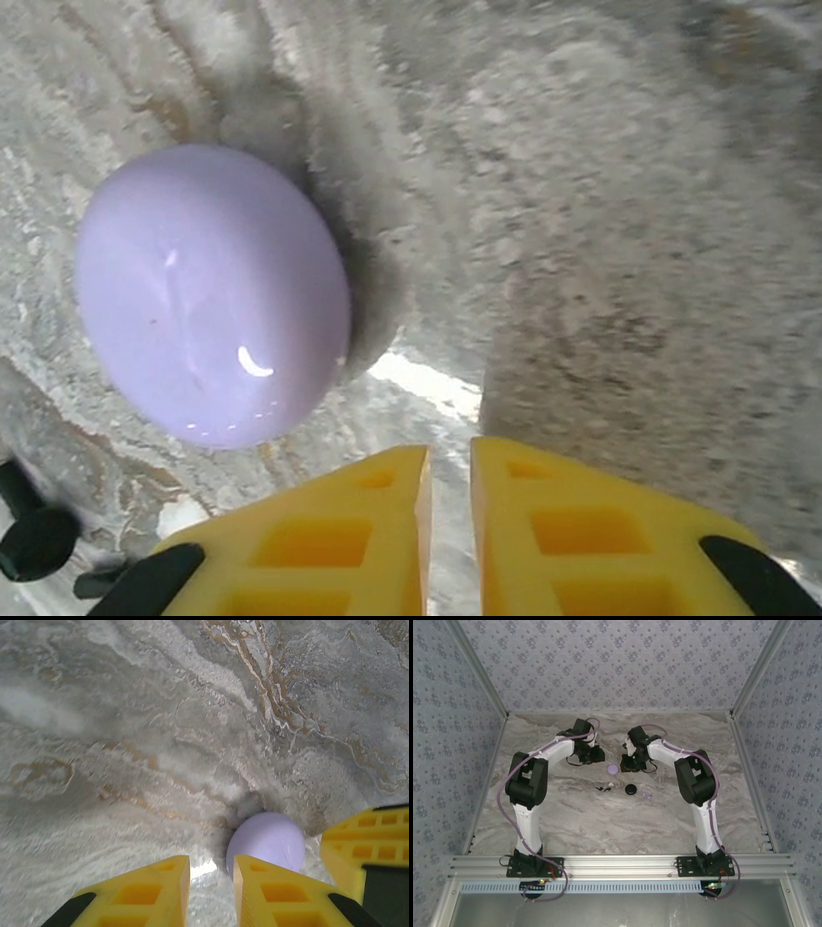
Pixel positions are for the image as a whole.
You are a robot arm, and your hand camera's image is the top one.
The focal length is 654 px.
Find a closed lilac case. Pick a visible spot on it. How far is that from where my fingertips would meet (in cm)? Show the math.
Where the fingertips would meet: pixel (449, 469), depth ≈ 9.3 cm
Closed lilac case: pixel (216, 296), depth ≈ 9.0 cm
Forward = object depth − fingertip depth = 9.0 − 9.3 = -0.3 cm
Right of the fingertips ≈ -3.2 cm
Down from the fingertips ≈ -2.5 cm
Total distance = √(forward² + right² + down²) = √((-0.3)² + (-3.2)² + (-2.5)²) = 4.1 cm
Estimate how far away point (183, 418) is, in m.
0.098
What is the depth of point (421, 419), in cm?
10.6
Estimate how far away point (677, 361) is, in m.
0.085
